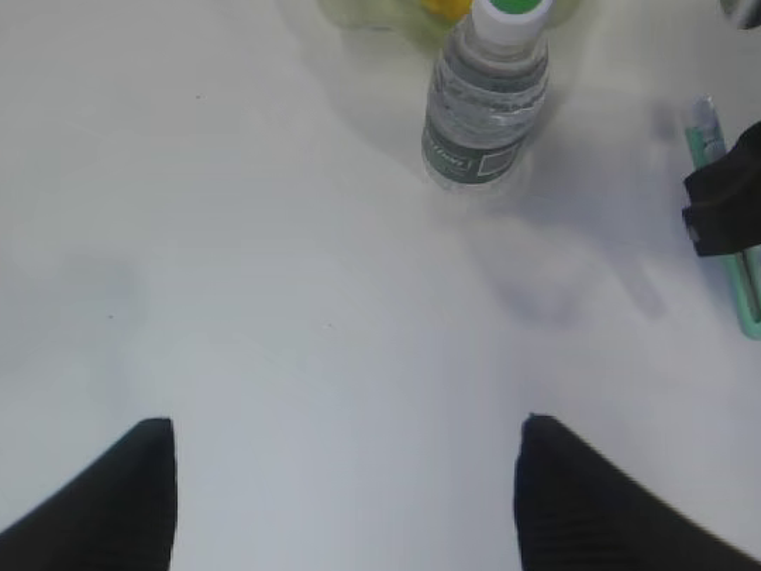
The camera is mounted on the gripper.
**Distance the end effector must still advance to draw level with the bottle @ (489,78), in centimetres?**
Along the tool axis, the bottle @ (489,78) sits beyond the tool tip by 24 centimetres.

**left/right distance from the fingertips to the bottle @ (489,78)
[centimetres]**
The lateral move that lines the hand up with the bottle @ (489,78) is 7 centimetres right.

